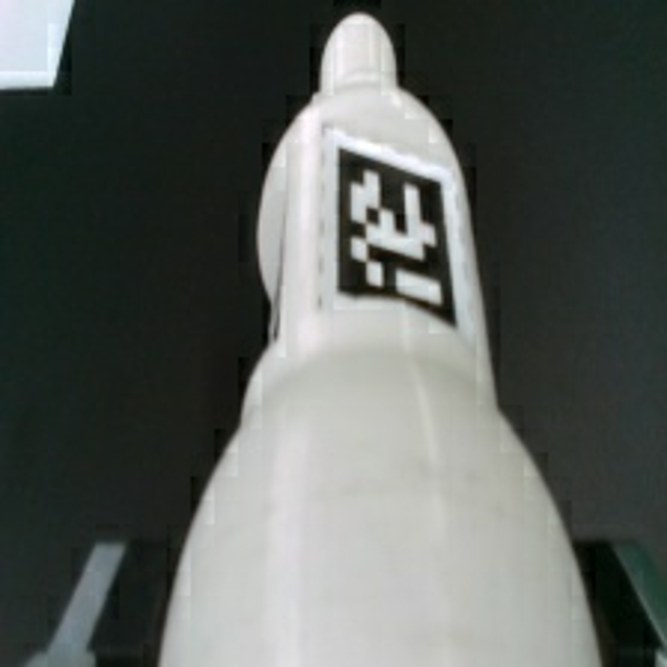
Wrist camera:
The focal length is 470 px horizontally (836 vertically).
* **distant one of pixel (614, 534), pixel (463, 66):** Pixel (463, 66)
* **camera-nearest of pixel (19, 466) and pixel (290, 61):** Pixel (19, 466)
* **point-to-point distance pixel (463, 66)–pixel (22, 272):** 13.6 centimetres
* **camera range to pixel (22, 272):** 13.2 centimetres
